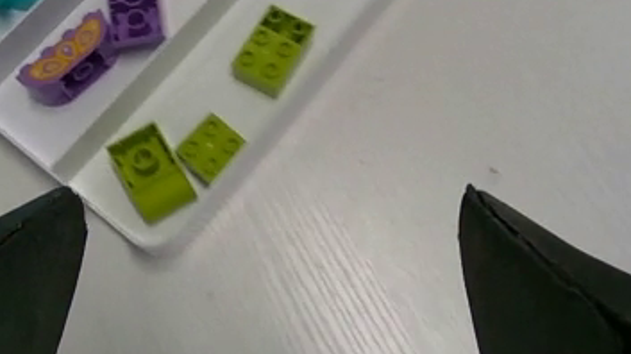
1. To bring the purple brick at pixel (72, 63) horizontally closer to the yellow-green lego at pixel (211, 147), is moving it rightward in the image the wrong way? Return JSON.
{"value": "no"}
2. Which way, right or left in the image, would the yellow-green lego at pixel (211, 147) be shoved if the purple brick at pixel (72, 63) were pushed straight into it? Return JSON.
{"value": "right"}
